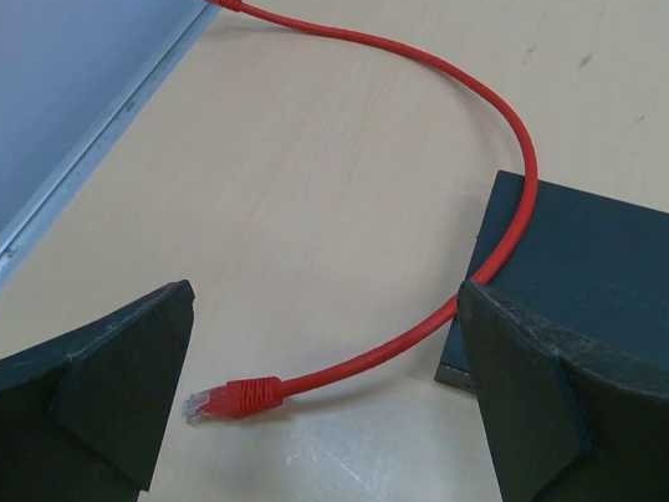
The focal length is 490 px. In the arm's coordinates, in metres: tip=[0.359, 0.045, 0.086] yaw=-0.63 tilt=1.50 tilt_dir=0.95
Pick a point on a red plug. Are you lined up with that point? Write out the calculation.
Red plug: at (236, 399)
Going straight down, the gripper lands at: (337, 356)
Offset right in the image ≈ -0.042 m
Offset up in the image ≈ -0.014 m
Image right, in the arm's axes = (cos(yaw), sin(yaw)) = (cos(-0.63), sin(-0.63)) = (0.808, -0.589)
Image up, in the arm's axes = (-sin(yaw), cos(yaw)) = (0.589, 0.808)
Move = offset right × image right + offset up × image up = -0.042 × (0.808, -0.589) + (-0.014) × (0.589, 0.808) = (-0.042, 0.013) m
Goal = tip + move = (0.359, 0.045) + (-0.042, 0.013) = (0.317, 0.058) m
Length of the move = √((-0.042)² + 0.013²) = 0.044 m
Lined up (within 0.02 m)? 0.044 ≥ 0.02, so no
